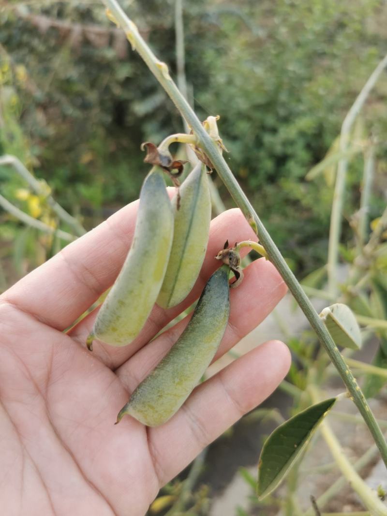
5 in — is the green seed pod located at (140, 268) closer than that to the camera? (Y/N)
N
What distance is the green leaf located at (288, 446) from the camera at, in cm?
23.1 cm
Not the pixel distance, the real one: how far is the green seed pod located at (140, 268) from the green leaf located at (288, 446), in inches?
3.1 in
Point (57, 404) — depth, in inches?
10.5 in
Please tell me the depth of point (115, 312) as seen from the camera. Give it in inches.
8.5 in
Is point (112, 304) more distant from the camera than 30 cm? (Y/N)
N
